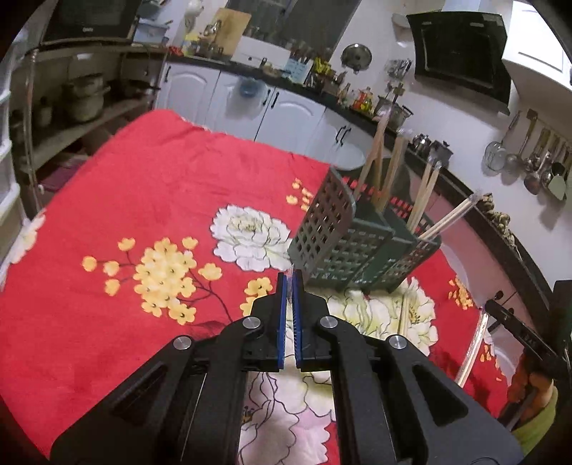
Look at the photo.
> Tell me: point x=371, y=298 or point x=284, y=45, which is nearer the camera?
Point x=371, y=298.
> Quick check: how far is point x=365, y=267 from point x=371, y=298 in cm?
6.2 cm.
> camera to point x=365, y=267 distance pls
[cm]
24.4 cm.
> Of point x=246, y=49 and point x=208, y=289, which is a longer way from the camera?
Point x=246, y=49.
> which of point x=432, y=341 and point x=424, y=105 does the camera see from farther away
Point x=424, y=105.
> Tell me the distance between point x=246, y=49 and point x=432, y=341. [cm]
222.8 cm.
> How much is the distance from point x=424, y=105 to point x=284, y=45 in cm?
133.4 cm.
